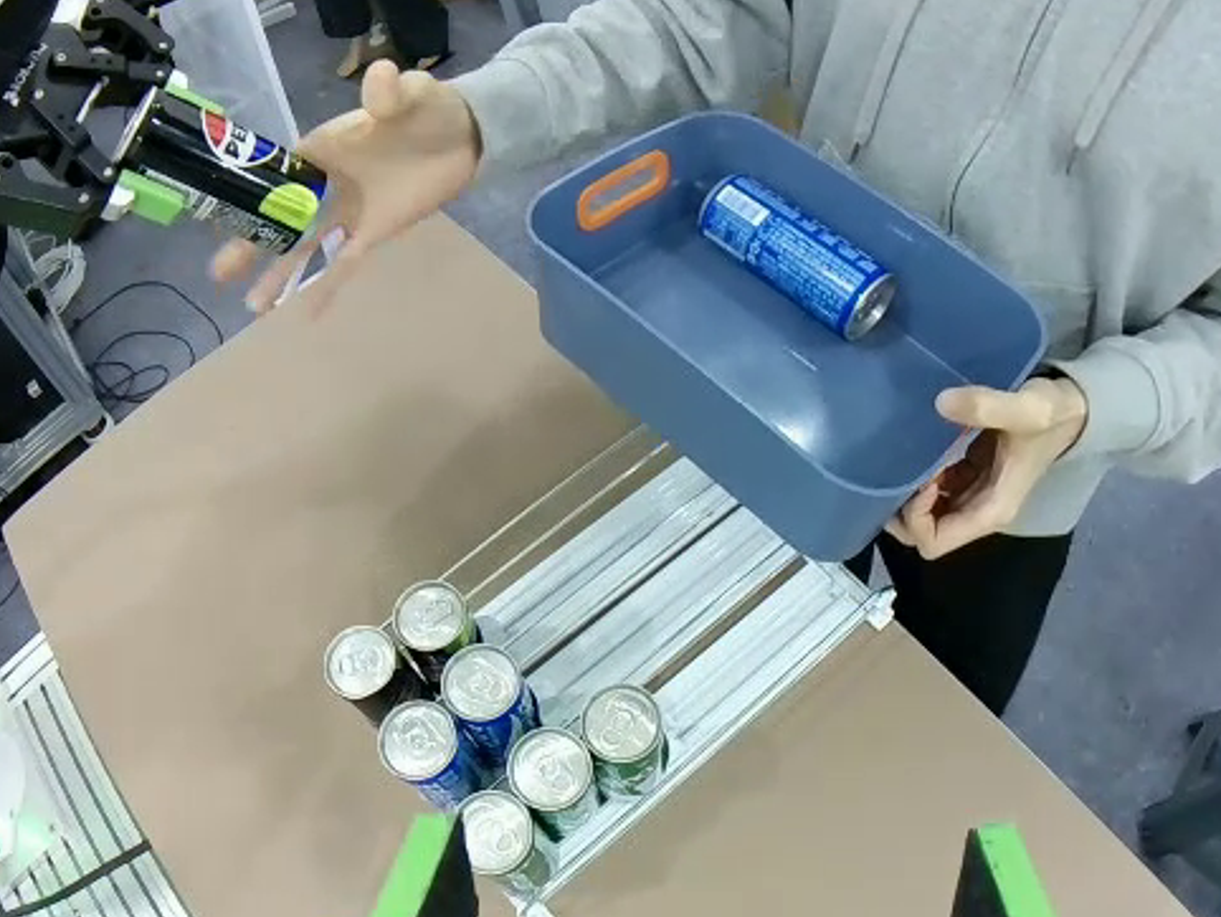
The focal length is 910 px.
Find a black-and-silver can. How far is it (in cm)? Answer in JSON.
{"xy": [553, 768], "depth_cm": 54.6}
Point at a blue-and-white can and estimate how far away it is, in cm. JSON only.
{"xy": [490, 697], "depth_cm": 55.9}
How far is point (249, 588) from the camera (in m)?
0.738
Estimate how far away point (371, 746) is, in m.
0.687
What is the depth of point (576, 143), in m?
0.562
